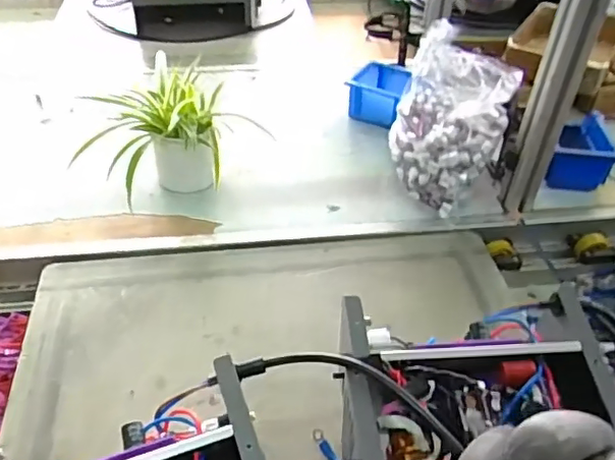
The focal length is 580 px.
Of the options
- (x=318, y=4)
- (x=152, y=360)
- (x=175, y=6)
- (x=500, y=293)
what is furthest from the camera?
(x=318, y=4)

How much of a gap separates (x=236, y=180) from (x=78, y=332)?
1.078 ft

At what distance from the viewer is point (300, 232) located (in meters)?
0.81

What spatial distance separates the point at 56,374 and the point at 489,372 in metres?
0.46

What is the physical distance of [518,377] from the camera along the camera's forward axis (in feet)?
1.53

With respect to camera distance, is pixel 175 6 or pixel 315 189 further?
pixel 175 6

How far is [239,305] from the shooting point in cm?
70.4

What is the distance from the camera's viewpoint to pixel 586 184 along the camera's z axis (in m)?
0.89

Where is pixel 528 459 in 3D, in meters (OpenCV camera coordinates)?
(0.074, 0.076, 0.192)

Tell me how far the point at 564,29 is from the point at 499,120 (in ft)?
0.55

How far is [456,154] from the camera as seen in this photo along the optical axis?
0.78m

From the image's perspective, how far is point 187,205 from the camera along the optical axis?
33.43 inches

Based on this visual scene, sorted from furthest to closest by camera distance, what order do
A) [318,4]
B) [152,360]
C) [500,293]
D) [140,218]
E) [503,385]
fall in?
[318,4], [140,218], [500,293], [152,360], [503,385]

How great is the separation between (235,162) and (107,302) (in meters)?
0.32

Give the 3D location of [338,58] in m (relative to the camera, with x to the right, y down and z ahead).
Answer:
(0.068, -0.378, 1.274)

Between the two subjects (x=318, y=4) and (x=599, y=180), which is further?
(x=318, y=4)

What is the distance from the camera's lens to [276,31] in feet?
4.38

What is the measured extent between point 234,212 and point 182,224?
76 mm

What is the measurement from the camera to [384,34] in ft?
3.65

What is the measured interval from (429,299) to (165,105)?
45.2 cm

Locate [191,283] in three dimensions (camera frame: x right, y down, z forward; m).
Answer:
(-0.146, 0.068, 0.731)

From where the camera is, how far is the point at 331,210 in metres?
0.85

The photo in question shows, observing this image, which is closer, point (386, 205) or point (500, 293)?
point (500, 293)
